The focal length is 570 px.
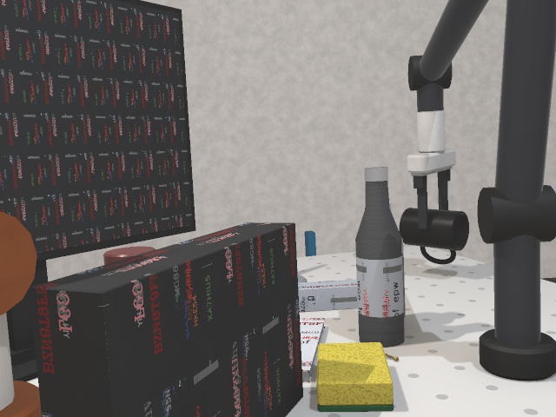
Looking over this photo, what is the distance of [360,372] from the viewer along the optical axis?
1.893 feet

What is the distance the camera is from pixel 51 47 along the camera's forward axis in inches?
30.66

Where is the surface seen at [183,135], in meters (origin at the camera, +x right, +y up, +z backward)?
(-0.162, 0.126, -0.975)

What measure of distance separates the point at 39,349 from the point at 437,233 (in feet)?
2.728

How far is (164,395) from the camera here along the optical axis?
0.370 metres

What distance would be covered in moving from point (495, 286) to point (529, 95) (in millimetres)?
213

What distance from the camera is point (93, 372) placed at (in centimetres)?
32.6

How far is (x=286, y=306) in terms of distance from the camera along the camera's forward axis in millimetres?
556

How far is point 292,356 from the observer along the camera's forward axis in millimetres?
570

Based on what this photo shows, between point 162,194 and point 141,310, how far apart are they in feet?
1.994

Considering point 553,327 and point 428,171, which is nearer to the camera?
point 553,327

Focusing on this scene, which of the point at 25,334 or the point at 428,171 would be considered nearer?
the point at 25,334

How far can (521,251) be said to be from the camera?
23.95 inches

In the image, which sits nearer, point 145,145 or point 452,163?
point 145,145

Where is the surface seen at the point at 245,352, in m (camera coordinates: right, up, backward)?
(-0.027, -0.121, -0.476)

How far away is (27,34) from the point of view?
2.464ft

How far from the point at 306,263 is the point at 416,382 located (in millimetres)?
687

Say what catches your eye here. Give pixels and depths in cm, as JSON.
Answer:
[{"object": "box", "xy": [175, 331], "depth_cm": 38.2}, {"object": "bottle", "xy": [379, 266], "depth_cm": 72.1}, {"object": "sponge", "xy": [354, 378], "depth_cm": 56.3}, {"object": "mug", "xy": [436, 232], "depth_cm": 104.8}]
